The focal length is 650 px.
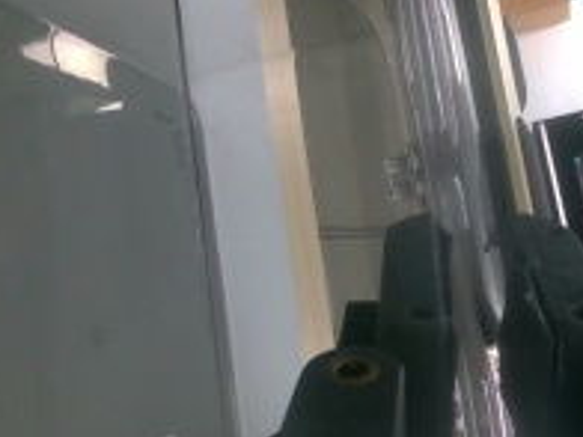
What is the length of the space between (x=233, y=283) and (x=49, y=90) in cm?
12.2

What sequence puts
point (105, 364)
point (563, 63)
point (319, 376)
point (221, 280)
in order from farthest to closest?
point (563, 63)
point (221, 280)
point (105, 364)
point (319, 376)

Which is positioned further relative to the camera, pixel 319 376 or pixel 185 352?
pixel 185 352

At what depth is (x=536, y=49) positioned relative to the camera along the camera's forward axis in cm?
401.6

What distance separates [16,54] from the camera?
0.234 meters

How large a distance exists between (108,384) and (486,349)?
177 mm

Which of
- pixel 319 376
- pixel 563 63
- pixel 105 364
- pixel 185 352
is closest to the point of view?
pixel 319 376

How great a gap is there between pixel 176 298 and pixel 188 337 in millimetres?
17

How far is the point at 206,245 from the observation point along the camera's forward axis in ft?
1.011

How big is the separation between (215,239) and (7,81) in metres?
0.116

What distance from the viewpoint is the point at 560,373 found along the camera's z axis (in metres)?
0.071

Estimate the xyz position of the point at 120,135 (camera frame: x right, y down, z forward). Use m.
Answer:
(-0.065, -0.033, 0.273)

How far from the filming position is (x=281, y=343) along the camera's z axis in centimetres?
34.9

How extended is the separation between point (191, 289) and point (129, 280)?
0.127 ft

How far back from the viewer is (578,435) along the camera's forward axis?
0.072m

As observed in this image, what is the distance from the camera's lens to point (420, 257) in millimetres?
88

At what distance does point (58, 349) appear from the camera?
8.73 inches

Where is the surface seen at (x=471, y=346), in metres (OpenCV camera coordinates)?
(0.025, 0.018, 0.089)

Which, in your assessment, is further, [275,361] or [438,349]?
[275,361]

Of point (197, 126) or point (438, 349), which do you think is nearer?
point (438, 349)

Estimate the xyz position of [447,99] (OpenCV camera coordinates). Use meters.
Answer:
(0.024, -0.018, 0.096)

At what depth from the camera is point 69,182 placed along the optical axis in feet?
0.794
